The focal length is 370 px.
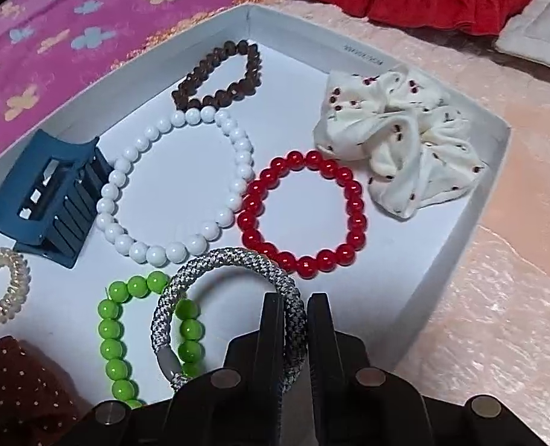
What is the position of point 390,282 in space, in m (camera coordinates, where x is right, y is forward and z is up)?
(0.051, 0.160, -0.027)

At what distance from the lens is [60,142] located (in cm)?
17.7

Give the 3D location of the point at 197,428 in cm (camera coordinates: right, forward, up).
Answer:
(-1.5, 6.3, -4.0)

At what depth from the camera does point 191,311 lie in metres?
0.15

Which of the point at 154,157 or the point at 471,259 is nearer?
the point at 471,259

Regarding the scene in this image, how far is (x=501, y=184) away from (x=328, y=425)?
0.18 meters

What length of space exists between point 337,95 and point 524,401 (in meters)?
0.17

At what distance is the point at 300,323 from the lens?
123mm

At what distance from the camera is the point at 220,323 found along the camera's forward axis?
151 mm

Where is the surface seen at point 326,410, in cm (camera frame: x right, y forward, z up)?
(1.1, 7.2, -4.1)

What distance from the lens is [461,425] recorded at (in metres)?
0.07

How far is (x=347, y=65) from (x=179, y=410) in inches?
8.72

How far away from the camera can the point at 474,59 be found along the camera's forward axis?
25.7 centimetres

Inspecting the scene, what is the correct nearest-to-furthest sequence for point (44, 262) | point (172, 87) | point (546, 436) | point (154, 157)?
point (546, 436) < point (44, 262) < point (154, 157) < point (172, 87)

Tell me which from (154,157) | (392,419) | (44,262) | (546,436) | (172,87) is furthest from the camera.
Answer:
(172,87)

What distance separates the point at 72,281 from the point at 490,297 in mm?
203

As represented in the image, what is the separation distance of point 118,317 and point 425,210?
155 millimetres

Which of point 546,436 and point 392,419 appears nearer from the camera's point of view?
point 392,419

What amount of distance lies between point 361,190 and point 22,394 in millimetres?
174

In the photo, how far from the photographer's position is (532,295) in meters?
0.16

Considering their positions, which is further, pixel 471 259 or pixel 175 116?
pixel 175 116

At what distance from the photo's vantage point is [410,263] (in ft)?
0.54

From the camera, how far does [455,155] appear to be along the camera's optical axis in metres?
0.17
